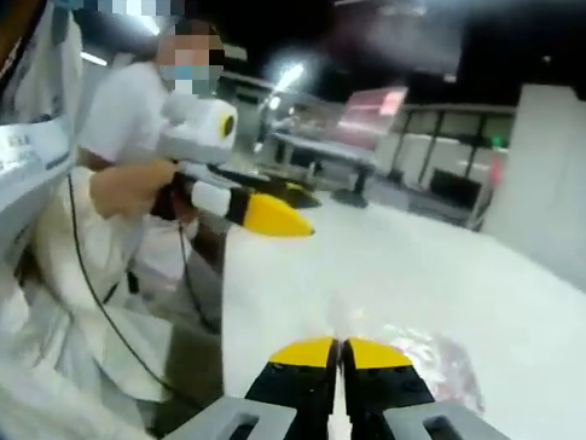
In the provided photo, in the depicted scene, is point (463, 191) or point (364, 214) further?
point (463, 191)

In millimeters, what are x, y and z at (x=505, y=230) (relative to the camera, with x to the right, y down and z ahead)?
(2316, 116, 2102)

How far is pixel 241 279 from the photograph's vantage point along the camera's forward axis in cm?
21.0

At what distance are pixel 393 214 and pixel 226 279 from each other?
654 millimetres

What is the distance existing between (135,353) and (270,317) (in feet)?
0.85

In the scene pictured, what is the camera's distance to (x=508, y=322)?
0.738 ft

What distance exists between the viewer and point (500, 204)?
7.196 ft

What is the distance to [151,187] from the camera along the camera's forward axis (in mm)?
238

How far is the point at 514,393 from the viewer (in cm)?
10.9

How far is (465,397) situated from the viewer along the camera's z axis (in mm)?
114

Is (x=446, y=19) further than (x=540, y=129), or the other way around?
(x=540, y=129)

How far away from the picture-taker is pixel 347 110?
0.92m

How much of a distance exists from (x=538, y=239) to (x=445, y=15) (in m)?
2.55

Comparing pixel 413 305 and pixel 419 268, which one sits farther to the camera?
pixel 419 268

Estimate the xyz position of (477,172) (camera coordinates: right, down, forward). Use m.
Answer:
(2.783, -0.746, 3.113)

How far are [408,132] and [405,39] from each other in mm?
4469

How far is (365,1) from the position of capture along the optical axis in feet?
2.23

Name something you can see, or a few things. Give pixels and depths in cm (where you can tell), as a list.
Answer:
- bag (436, 360): 15.3 cm
- white coat (5, 337)
